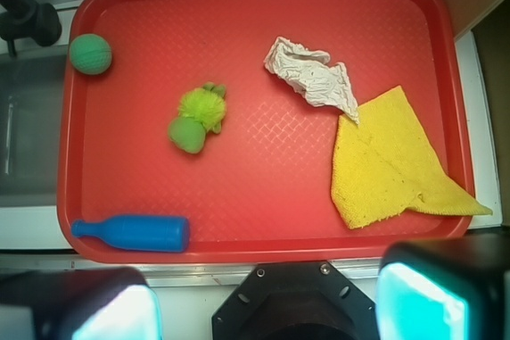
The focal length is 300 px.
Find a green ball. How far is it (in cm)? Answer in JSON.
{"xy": [90, 54], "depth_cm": 27.1}
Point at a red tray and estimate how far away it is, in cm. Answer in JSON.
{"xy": [268, 20], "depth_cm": 30.0}
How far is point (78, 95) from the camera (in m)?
0.290
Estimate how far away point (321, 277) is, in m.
0.249
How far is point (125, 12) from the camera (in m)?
0.307
